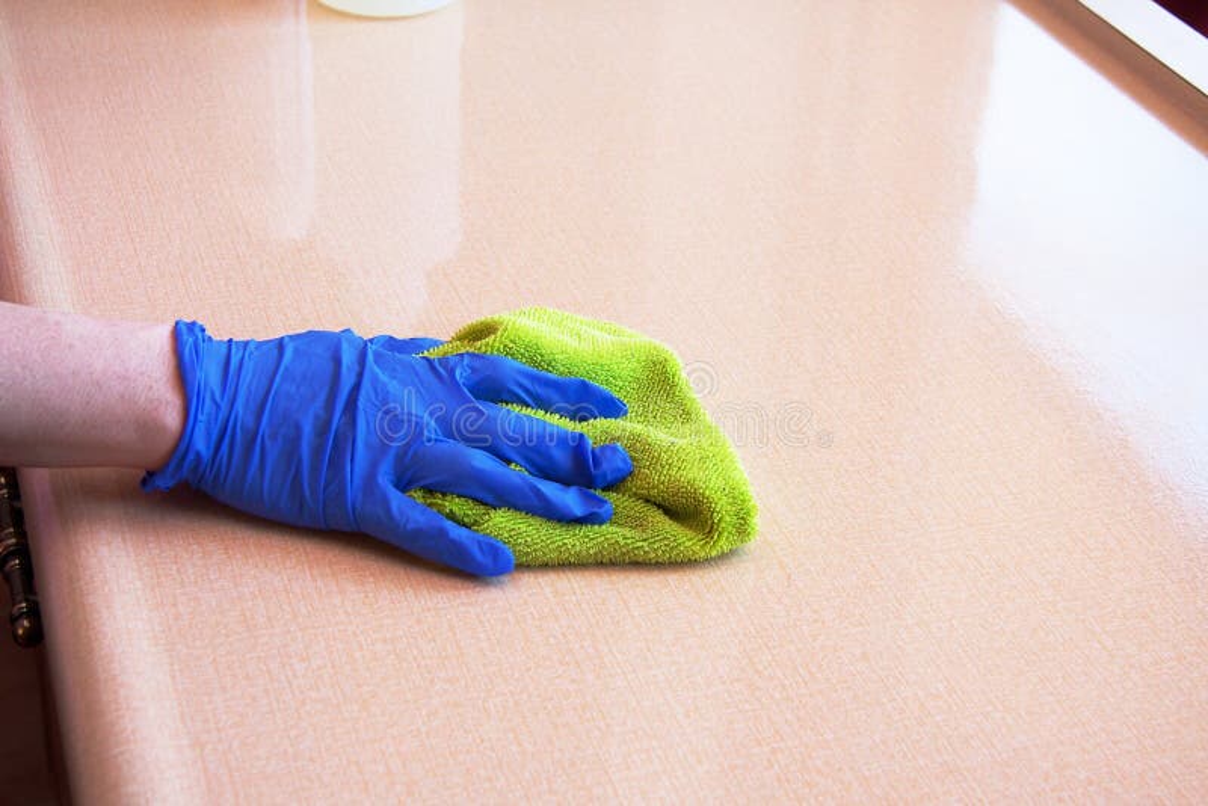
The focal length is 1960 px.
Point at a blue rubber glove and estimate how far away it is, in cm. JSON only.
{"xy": [387, 439], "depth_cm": 91.0}
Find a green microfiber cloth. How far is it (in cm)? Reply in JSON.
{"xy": [653, 432], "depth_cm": 93.7}
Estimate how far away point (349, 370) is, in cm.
93.1
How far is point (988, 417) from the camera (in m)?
0.999
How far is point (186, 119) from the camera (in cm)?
117.9
